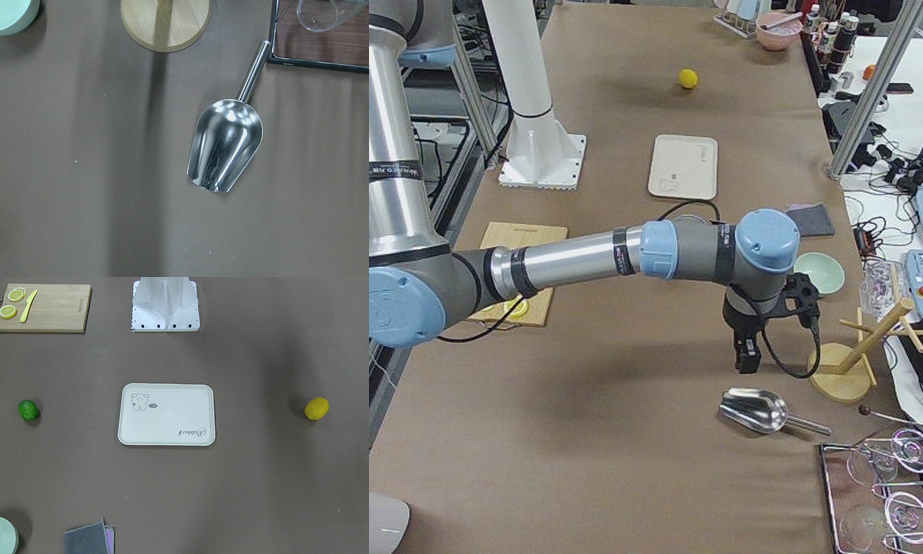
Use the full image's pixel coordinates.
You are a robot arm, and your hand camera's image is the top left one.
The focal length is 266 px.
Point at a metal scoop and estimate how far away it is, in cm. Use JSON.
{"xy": [225, 144], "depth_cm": 40.2}
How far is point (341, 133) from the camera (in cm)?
42.9
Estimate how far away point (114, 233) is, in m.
0.43
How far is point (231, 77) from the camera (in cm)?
43.8
